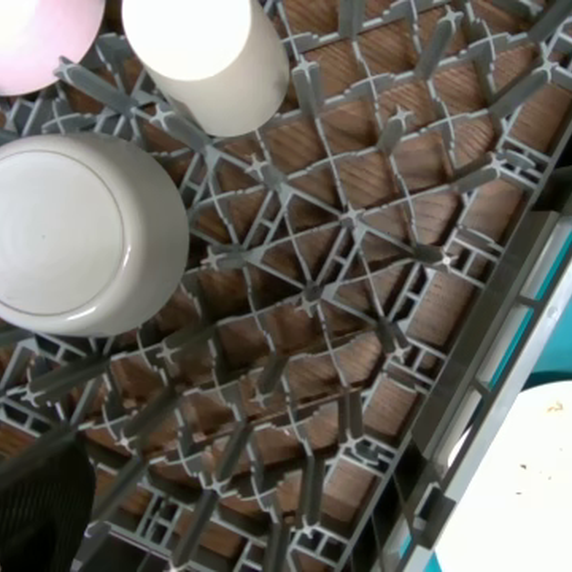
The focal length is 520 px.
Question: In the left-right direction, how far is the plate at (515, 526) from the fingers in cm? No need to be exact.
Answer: 12 right

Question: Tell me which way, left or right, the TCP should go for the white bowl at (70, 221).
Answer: left

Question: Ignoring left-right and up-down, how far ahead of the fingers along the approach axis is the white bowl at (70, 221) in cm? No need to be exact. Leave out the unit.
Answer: 17

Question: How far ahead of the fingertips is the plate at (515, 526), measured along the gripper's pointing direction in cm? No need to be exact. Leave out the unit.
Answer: 18

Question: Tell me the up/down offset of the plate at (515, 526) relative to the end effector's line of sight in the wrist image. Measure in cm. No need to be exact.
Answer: 23 down

